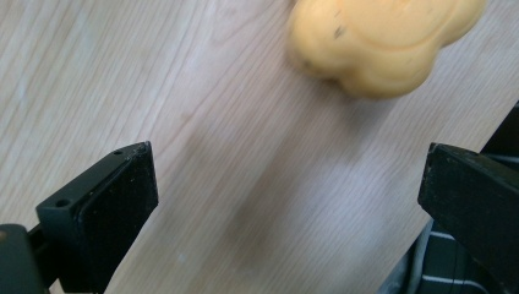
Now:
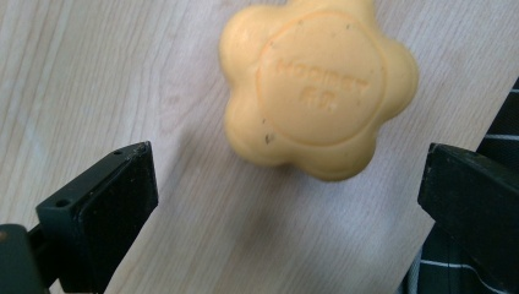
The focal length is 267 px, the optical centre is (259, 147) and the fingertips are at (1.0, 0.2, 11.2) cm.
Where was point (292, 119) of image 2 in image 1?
[365, 15]
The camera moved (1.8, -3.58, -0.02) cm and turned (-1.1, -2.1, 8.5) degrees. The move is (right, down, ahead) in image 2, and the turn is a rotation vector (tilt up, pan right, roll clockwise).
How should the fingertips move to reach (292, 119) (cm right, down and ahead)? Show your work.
Same point in image 1: (365, 15)
Lens distortion: small
With the camera's turn undone = (365, 15) rotated by (1.1, 2.1, -8.5) degrees = (356, -9)
Disparity in y = -9 - 119 = -128 px
Pixels from centre = -9 - 147 = -156 px
Depth = (focal length * move down - pixels from centre * move ahead) / disparity = (267 * (-3.58) - (-156) * (-0.02)) / (-128) = (-955.86 - 3.12) / (-128) = -958.98 / (-128) = 7.5 cm
Right of the camera = (x - centre x) * depth / focal length = (292 - 259) * 7.5 / 267 = 0.9 cm
Down from the camera = (y - centre y) * depth / focal length = (119 - 147) * 7.5 / 267 = -0.8 cm
From the fingertips = (right, down, depth) - fingertips = (0.9, -0.8, 7.5) - (1.0, 0.2, 11.2) = (-0.1, -1.0, -3.7) cm
Between the fingers? no
